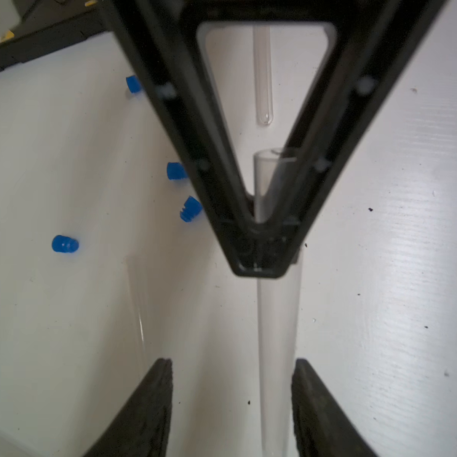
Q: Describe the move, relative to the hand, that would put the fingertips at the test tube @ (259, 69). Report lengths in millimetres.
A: 28 right; 106 up; 240 forward
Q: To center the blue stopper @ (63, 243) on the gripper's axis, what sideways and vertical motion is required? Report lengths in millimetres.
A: 169 left; 41 down
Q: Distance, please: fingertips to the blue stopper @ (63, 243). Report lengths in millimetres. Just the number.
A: 236
